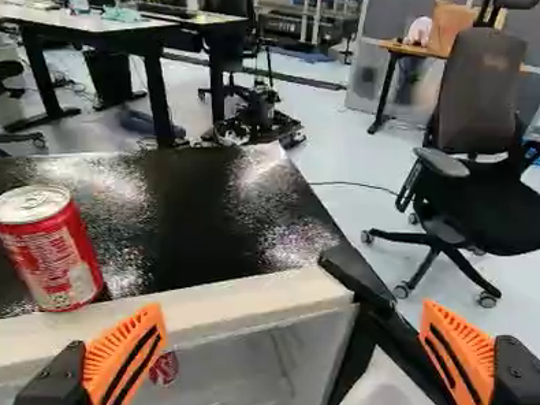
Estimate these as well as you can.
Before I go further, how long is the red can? It comes to about 11.1 cm.
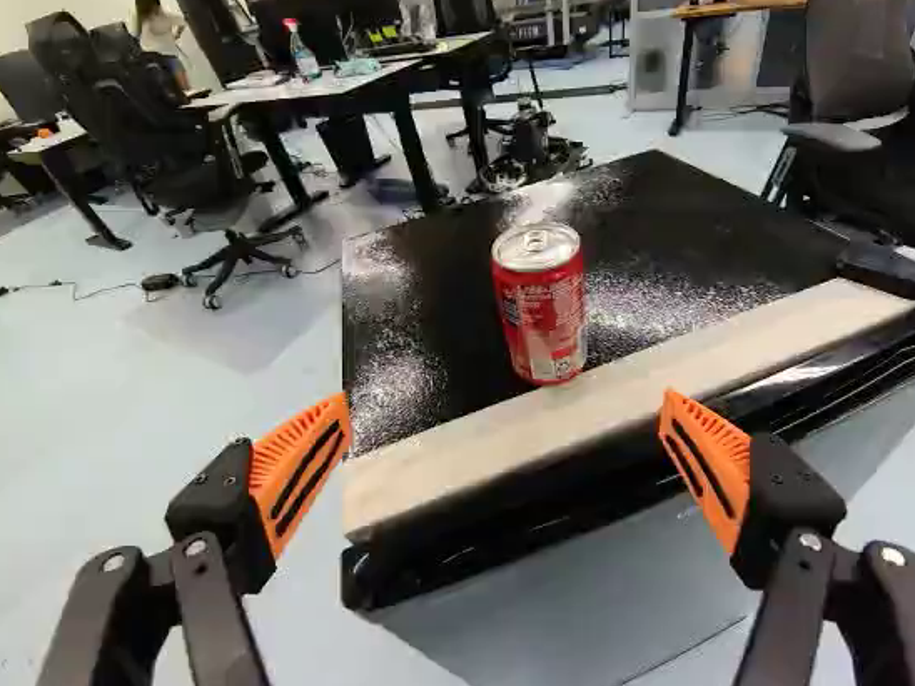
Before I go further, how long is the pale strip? It comes to about 41.3 cm.
